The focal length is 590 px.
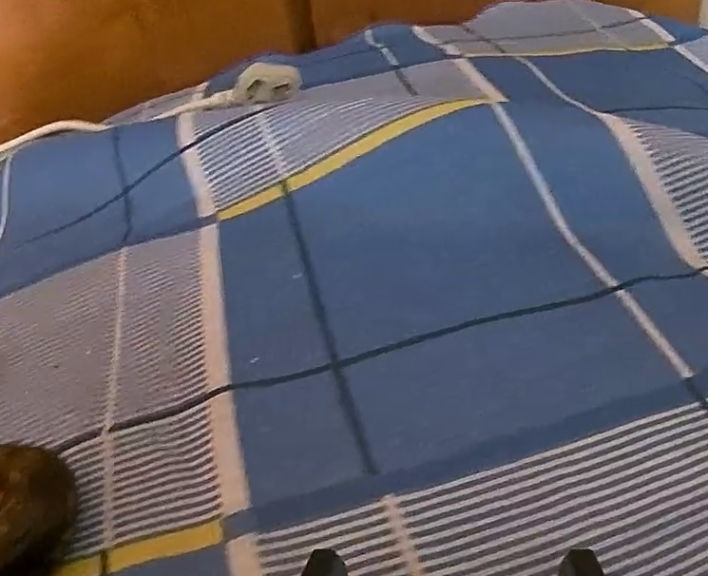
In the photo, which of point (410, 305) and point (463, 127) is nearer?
point (410, 305)

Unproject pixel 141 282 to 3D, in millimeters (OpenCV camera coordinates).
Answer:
(-87, -5, 229)

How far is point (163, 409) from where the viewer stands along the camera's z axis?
0.172 metres

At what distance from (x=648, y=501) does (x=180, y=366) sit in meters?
0.146

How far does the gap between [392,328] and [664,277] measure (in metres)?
0.096

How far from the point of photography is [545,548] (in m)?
0.116

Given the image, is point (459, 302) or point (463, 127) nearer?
point (459, 302)

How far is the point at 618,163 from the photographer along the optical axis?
0.674 ft

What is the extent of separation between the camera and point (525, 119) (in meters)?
0.223

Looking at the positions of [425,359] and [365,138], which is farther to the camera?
[365,138]

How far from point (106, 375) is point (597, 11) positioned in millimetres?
444

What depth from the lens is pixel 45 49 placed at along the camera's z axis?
15.14 inches

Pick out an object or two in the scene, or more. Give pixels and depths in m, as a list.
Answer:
- wrinkly dark fruit (10, 508): 0.125 m
- blue checked bed (465, 334): 0.174 m

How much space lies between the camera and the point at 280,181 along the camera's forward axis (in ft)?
0.841

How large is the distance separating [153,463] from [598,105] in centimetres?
28.2

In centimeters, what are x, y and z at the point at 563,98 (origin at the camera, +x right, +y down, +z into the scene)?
(11.3, -11.3, 30.8)

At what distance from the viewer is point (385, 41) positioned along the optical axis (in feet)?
1.355

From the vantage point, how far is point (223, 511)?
139 mm
